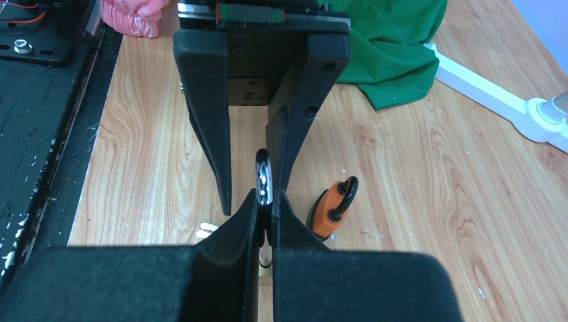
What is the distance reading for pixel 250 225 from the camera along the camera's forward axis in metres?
0.095

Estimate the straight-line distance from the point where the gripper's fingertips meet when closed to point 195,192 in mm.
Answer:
126

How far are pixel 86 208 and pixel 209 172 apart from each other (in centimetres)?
10.1

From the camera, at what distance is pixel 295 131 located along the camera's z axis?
6.55 inches

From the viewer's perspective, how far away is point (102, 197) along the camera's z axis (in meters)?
0.233

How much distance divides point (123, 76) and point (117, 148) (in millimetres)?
88

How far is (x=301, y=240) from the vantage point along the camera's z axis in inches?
3.23

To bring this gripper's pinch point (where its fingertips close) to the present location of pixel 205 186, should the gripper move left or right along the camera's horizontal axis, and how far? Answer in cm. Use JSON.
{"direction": "left", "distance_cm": 6.2}

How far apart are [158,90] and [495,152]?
41.3cm

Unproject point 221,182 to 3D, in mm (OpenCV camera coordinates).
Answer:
(-37, 14, 176)

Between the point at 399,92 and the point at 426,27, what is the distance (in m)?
0.120

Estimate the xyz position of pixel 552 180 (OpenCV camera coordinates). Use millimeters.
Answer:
(346, 27, 363)

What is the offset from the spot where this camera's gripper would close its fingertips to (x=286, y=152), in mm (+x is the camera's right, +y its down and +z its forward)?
(9, -24, 25)

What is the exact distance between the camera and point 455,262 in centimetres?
27.6

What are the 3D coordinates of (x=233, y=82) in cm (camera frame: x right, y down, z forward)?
(-2.8, -4.5, 17.0)

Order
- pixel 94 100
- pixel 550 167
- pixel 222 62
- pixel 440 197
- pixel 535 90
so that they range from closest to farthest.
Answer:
pixel 222 62, pixel 94 100, pixel 440 197, pixel 550 167, pixel 535 90

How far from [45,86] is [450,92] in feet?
1.580

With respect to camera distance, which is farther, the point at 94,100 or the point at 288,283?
the point at 94,100

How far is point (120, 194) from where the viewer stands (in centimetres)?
23.8

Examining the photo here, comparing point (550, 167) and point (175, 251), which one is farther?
point (550, 167)

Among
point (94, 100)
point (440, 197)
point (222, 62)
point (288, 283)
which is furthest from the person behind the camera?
point (440, 197)

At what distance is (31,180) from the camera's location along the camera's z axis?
0.228 m

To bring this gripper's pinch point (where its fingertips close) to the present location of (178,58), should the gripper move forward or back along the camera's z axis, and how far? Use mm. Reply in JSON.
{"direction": "back", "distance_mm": 34}

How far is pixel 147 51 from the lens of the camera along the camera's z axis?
1.045ft

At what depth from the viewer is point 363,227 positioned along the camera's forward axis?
0.896ft

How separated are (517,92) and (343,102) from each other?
30.8 cm

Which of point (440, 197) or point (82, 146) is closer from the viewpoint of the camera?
point (82, 146)
